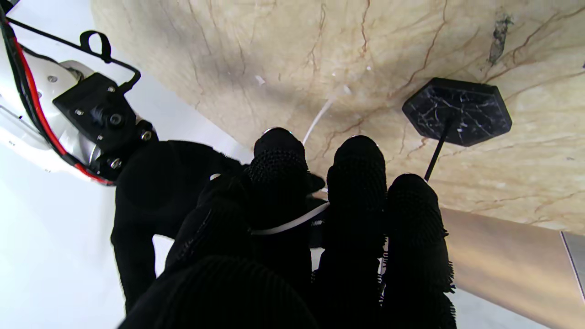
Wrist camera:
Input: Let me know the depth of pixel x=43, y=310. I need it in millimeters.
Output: about 1202 mm
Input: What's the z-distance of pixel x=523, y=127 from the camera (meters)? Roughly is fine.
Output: about 0.24 m
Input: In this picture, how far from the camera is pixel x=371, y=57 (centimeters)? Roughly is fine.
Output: about 26 cm
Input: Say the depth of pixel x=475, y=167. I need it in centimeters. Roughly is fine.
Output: about 33 cm
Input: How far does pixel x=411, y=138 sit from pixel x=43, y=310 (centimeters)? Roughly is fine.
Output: about 176 cm
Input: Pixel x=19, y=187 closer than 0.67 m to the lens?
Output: nope
